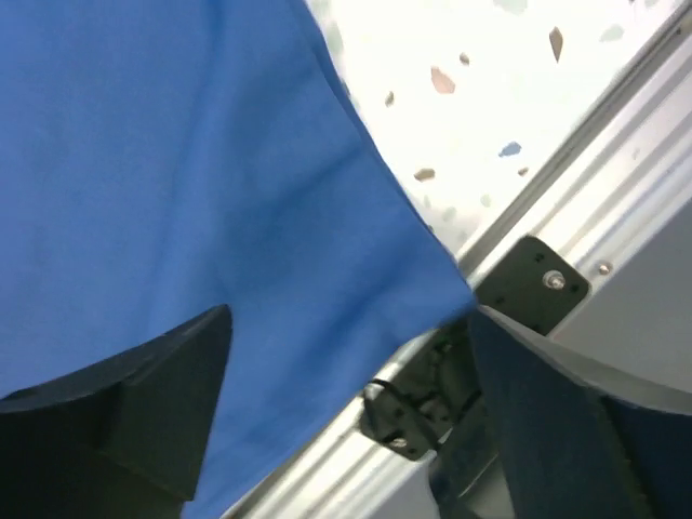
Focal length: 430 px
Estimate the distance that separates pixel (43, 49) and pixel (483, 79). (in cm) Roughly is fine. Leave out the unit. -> 24
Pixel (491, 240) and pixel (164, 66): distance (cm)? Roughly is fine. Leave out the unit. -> 23
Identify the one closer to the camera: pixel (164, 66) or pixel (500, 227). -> pixel (164, 66)
